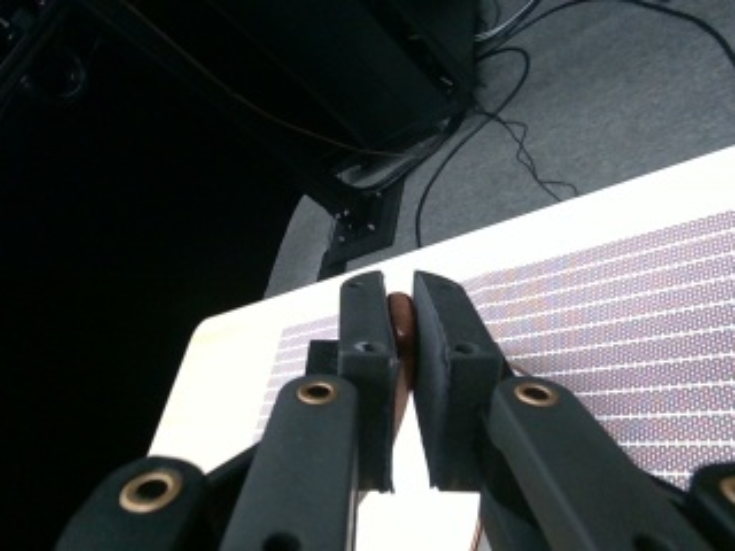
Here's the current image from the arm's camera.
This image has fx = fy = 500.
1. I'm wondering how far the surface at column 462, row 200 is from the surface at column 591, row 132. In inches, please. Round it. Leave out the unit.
14
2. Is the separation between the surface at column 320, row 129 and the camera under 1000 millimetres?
no
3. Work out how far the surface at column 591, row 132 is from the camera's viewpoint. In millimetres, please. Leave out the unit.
1197
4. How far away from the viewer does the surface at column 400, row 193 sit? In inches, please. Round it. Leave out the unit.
63
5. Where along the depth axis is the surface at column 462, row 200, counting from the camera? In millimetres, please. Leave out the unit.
1391
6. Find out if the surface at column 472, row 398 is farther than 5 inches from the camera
no
